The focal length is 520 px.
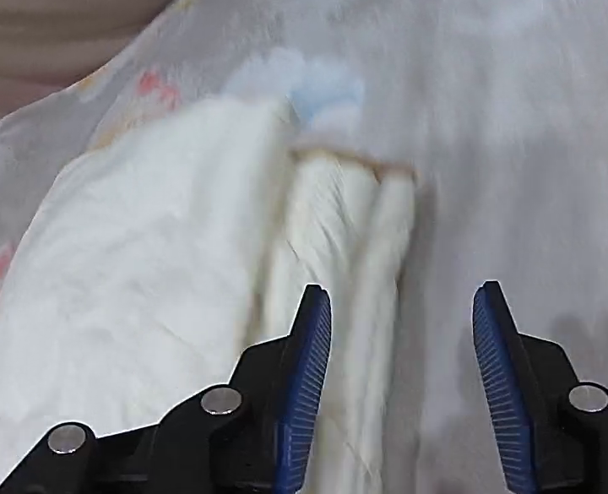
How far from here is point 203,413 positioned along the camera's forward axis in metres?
0.08

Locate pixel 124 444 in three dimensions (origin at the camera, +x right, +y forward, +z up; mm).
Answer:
(-31, 81, -34)

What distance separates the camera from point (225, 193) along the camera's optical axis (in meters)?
0.19

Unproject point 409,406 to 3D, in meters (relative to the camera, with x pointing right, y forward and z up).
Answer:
(0.039, 0.196, -0.063)

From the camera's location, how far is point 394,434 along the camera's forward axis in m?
0.19

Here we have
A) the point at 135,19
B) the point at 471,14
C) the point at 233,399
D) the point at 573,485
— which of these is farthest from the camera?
the point at 135,19

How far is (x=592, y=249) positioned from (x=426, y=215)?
0.08 m

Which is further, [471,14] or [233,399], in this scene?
[471,14]

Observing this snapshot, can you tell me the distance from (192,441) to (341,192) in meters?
0.13

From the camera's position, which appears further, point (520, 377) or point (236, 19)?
point (236, 19)

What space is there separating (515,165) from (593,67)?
6.4 centimetres

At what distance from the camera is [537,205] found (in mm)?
199

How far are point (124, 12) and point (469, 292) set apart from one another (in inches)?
21.95

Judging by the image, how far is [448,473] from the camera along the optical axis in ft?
0.57

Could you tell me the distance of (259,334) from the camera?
169mm

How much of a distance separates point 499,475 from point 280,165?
139 millimetres

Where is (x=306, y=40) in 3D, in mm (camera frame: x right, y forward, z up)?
(-1, 364, 151)

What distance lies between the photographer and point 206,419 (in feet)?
0.26

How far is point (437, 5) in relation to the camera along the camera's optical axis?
0.936 ft

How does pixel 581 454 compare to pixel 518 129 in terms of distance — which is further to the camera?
pixel 518 129

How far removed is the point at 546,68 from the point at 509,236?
0.301 feet

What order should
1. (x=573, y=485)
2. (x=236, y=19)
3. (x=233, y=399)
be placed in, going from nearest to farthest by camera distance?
(x=573, y=485), (x=233, y=399), (x=236, y=19)

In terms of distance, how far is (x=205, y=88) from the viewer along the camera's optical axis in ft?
1.37
